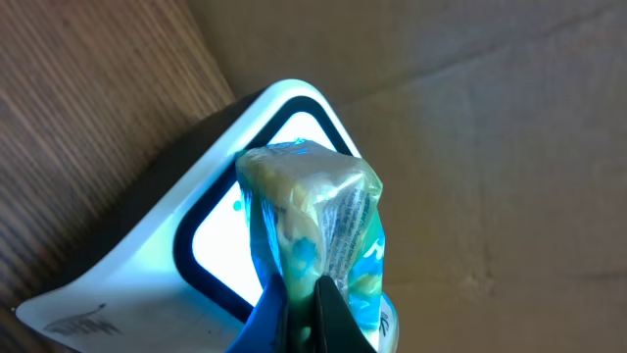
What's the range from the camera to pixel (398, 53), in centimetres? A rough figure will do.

17 cm

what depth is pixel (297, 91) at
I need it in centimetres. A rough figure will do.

12 cm

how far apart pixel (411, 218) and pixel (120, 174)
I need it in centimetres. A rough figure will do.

17 cm

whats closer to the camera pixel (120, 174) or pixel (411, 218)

pixel (120, 174)

